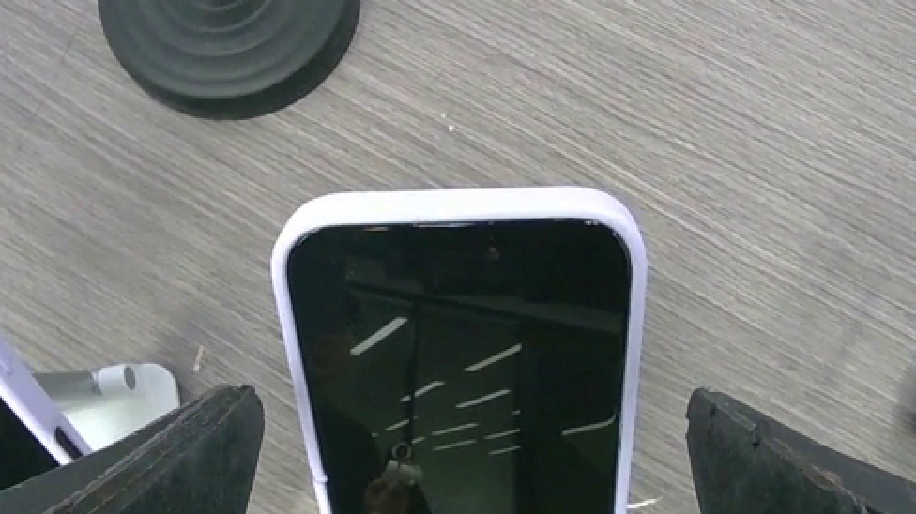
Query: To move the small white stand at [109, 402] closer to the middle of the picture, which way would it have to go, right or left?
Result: right
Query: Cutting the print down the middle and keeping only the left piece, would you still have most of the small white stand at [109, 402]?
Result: yes
